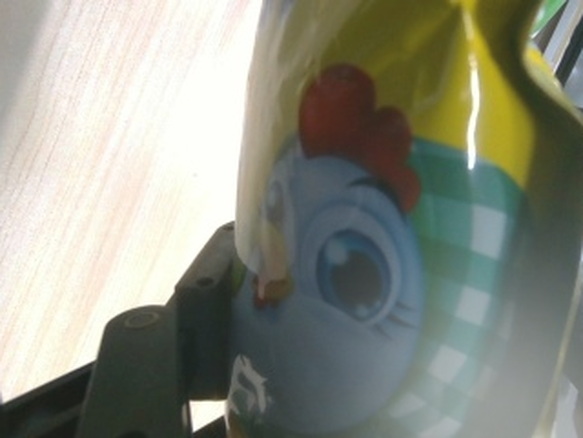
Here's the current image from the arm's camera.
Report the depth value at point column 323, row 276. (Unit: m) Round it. 0.06 metres
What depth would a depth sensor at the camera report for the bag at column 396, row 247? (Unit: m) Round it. 0.06 metres
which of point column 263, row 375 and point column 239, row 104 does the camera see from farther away point column 239, row 104
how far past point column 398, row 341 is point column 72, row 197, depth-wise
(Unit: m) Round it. 0.13 metres
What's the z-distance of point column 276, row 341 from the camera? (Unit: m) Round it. 0.07 metres
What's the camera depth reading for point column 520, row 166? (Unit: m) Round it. 0.05 metres
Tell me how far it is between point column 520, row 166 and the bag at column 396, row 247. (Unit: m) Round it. 0.02 metres
